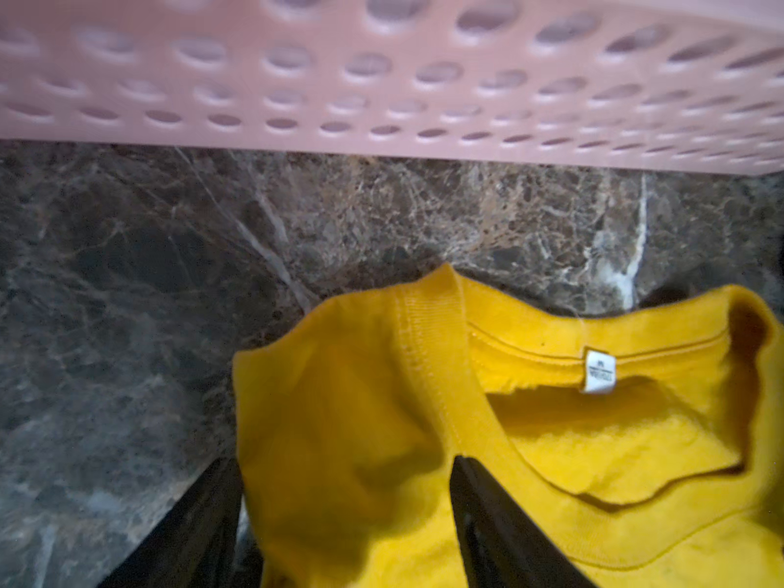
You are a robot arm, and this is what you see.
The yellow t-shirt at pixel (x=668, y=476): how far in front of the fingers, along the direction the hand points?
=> Approximately 2.9 centimetres
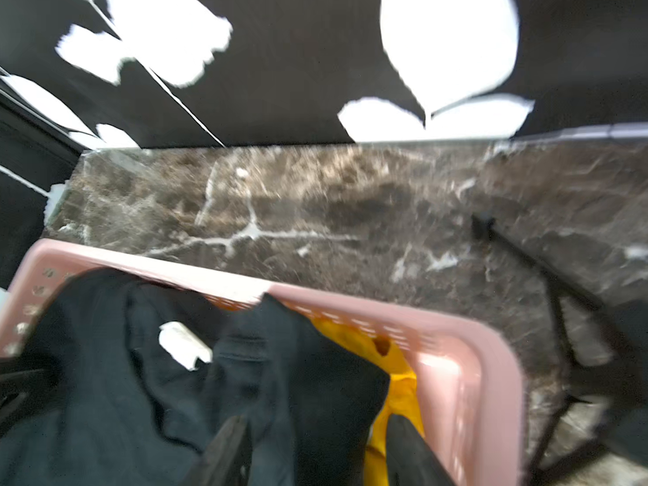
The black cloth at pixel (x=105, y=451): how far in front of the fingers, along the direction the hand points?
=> Approximately 4.6 centimetres
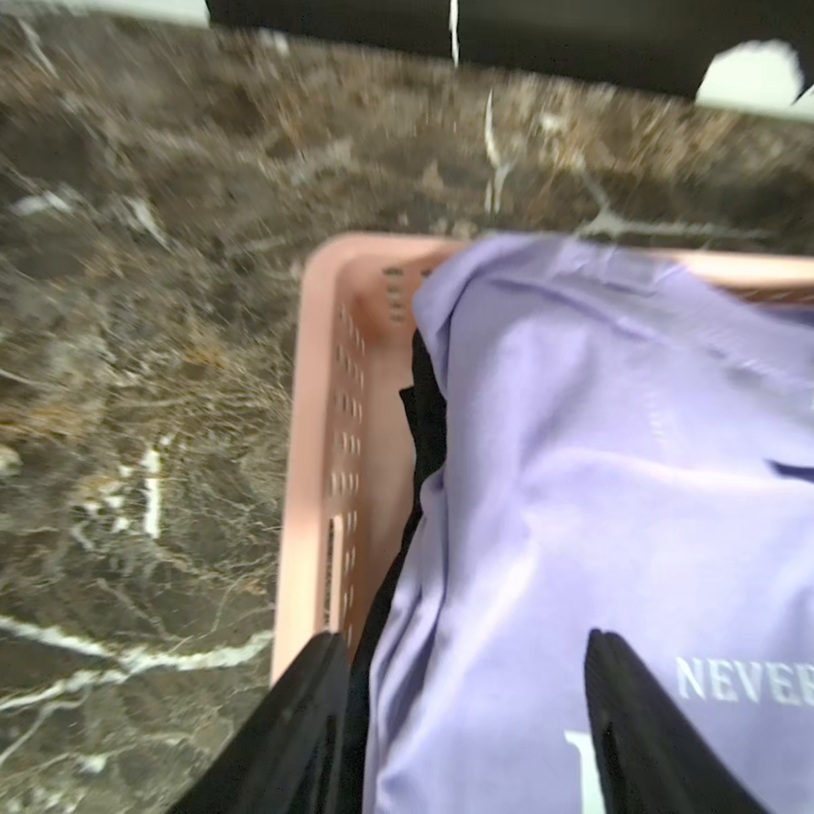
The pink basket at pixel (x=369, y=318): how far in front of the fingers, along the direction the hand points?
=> Approximately 14.1 centimetres
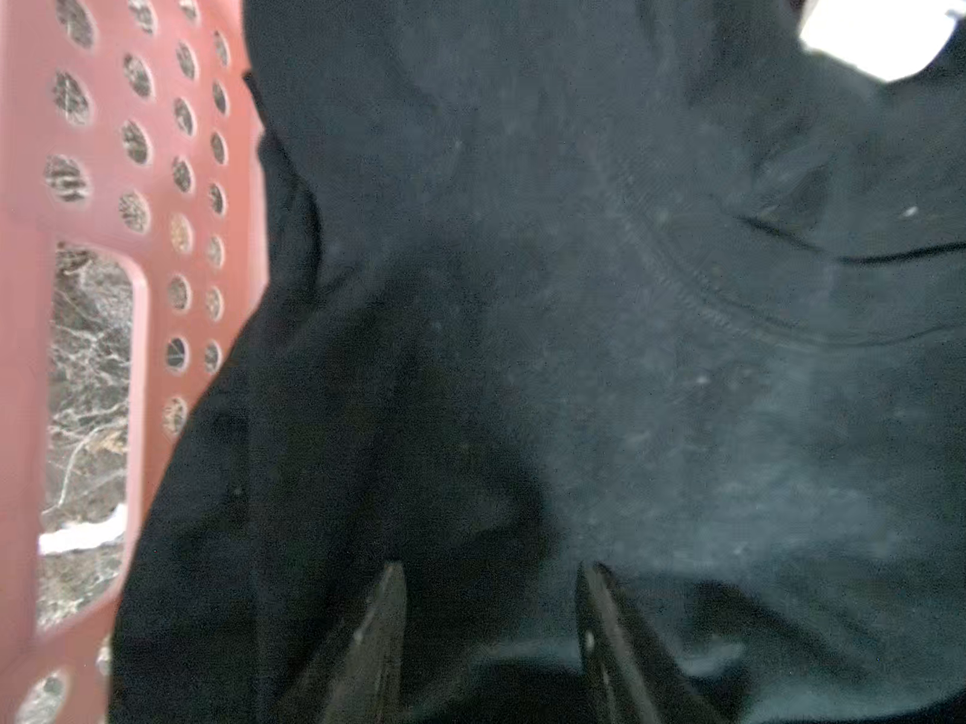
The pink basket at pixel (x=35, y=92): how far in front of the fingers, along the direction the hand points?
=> Approximately 2.4 centimetres
